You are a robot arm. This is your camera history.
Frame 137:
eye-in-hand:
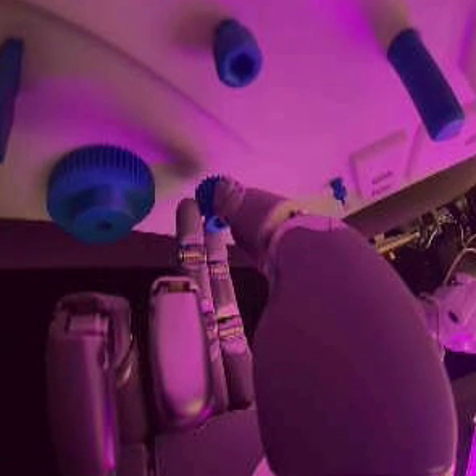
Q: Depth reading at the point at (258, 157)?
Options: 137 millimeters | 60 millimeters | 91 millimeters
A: 137 millimeters
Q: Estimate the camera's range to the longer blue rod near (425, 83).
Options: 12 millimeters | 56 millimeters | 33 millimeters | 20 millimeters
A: 56 millimeters
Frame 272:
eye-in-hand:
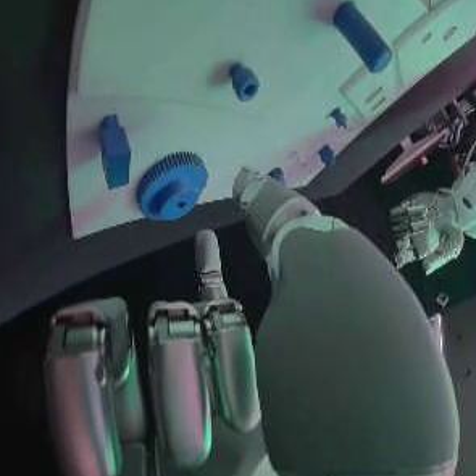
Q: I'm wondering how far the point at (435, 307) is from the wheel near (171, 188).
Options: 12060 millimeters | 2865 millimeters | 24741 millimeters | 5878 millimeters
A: 2865 millimeters
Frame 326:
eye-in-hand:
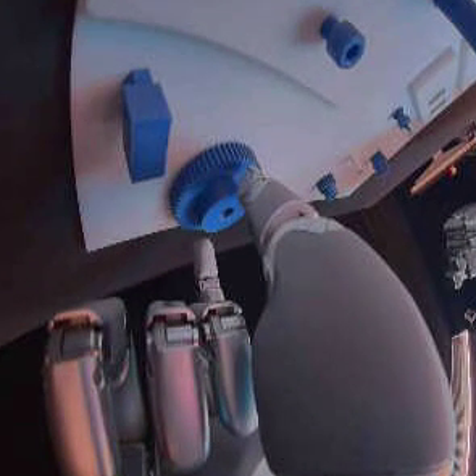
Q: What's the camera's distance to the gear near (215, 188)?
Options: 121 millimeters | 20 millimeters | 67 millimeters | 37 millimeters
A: 121 millimeters
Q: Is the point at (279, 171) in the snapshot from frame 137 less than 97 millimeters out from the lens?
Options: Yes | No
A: No
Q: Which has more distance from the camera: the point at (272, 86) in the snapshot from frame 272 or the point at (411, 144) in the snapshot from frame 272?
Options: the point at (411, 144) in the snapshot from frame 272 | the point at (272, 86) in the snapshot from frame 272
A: the point at (411, 144) in the snapshot from frame 272
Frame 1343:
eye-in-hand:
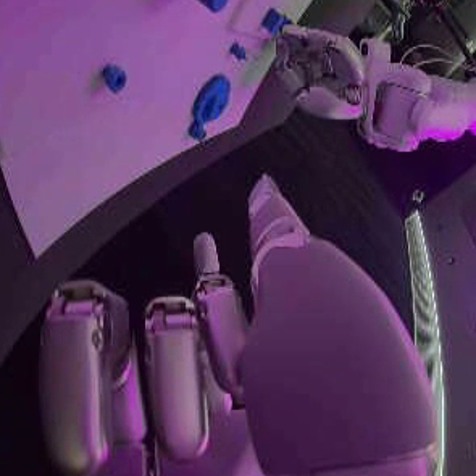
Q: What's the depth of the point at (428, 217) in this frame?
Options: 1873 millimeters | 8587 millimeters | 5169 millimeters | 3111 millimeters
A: 1873 millimeters
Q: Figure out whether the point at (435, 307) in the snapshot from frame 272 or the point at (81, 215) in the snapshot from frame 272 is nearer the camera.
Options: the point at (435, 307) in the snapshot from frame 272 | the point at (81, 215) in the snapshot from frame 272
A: the point at (81, 215) in the snapshot from frame 272
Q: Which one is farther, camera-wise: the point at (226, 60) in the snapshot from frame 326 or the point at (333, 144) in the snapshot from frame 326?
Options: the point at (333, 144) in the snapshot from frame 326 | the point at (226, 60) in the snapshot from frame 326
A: the point at (333, 144) in the snapshot from frame 326
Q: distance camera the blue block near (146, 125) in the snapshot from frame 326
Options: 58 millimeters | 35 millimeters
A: 58 millimeters
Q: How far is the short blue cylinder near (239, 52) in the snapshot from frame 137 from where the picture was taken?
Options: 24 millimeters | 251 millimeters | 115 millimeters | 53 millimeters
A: 53 millimeters
